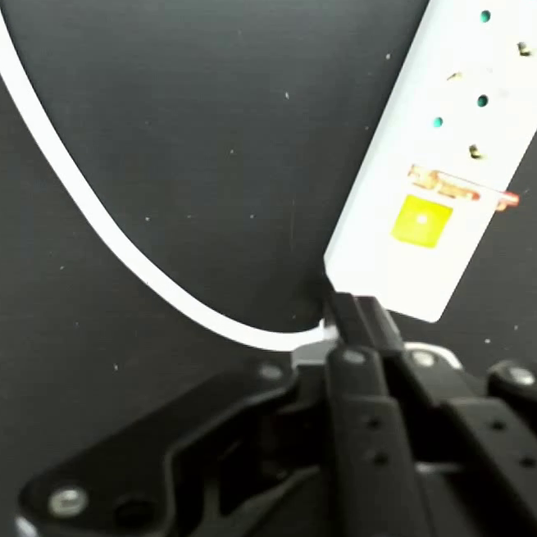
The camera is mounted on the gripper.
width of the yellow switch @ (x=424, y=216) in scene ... 2.0 centimetres
